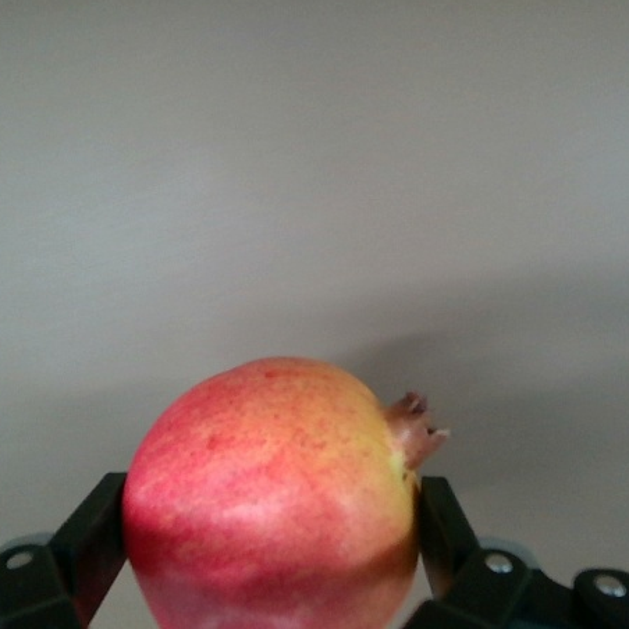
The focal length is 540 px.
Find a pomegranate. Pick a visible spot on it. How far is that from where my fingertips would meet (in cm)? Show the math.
Where the fingertips would meet: pixel (281, 493), depth ≈ 16.4 cm
Pomegranate: pixel (272, 489), depth ≈ 12.1 cm
Forward = object depth - fingertip depth = 12.1 - 16.4 = -4.3 cm
Right of the fingertips ≈ 0.1 cm
Down from the fingertips ≈ -1.6 cm
Total distance = √(forward² + right² + down²) = √((-4.3)² + 0.1² + (-1.6)²) = 4.6 cm
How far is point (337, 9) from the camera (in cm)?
25.8
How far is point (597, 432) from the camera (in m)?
0.27
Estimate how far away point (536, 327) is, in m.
0.26
